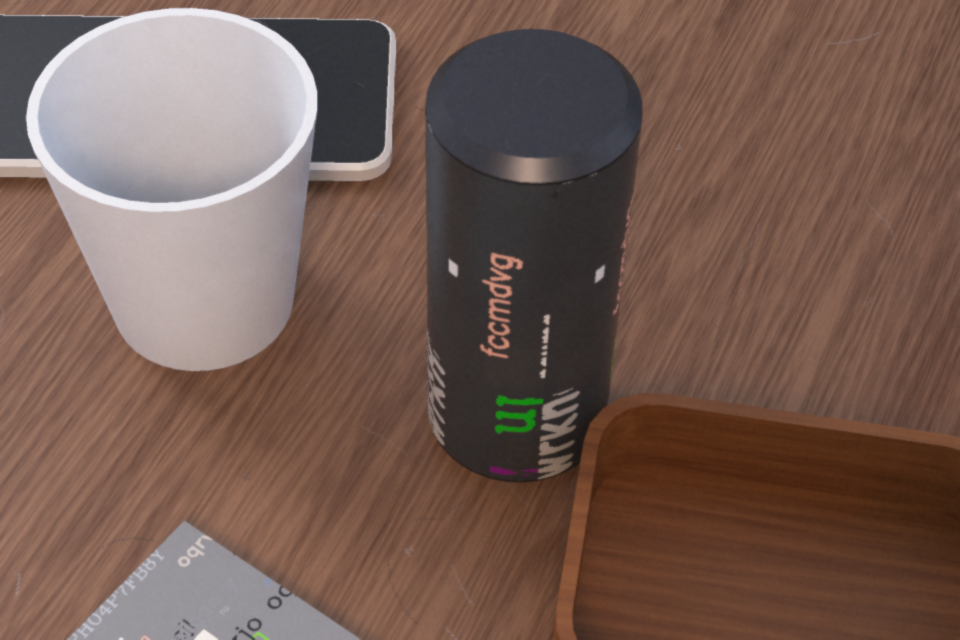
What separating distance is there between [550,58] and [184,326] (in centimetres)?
14.8

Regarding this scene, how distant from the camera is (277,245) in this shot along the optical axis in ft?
1.697

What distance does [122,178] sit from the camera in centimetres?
55.3

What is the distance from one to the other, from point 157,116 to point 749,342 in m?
0.194

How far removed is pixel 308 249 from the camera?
0.583 metres

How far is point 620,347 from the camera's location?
0.560 metres

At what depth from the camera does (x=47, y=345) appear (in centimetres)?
55.7

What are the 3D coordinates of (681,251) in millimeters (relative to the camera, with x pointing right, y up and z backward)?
(65, 22, -585)

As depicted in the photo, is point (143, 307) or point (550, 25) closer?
point (143, 307)

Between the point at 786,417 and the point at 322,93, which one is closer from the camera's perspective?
the point at 786,417

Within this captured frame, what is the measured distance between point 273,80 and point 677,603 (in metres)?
0.190

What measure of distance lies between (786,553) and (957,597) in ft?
0.158

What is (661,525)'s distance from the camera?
1.693 ft

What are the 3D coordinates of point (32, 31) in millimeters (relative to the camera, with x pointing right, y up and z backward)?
(-156, 101, -634)

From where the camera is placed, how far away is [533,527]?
0.519 metres

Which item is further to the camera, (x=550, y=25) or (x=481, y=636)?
(x=550, y=25)

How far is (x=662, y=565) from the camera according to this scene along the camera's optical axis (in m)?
0.508
